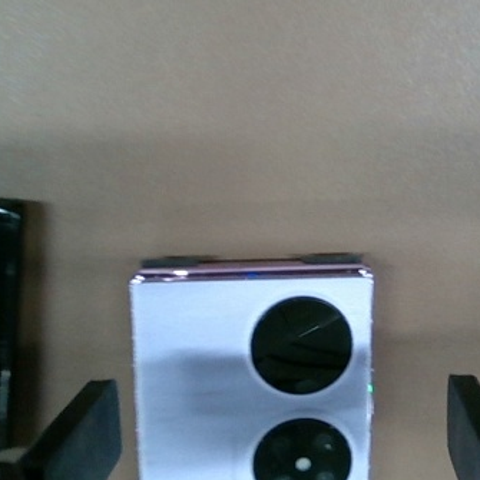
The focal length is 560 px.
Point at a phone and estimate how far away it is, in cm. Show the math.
Position in the image: (254, 387)
Edge pixels: (136, 384), (370, 384)
Size in pixels = 370 - 136 = 234 px
Real size ≈ 7.2 cm
Depth = focal length · real size / size in pixels = 560 · 7.2 / 234 = 17.2 cm
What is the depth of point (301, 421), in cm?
17.5
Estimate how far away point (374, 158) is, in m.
0.181
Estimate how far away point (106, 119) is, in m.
0.171
